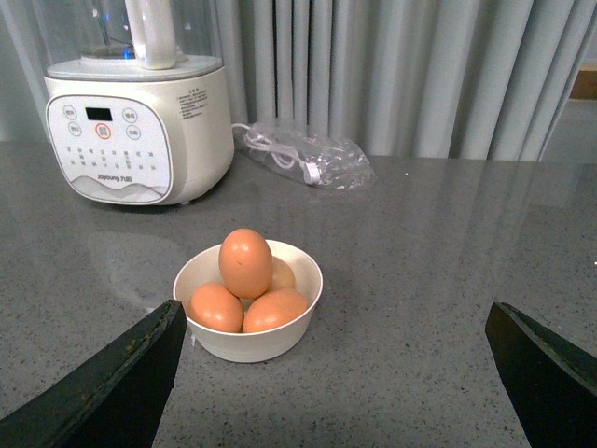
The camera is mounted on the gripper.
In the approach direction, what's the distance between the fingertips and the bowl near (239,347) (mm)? 114 mm
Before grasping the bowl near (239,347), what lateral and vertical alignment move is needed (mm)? 52 mm to the left, 140 mm down
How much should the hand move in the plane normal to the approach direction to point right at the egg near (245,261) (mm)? 49 mm to the left, 92 mm down
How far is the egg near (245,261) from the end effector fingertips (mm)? 186 mm
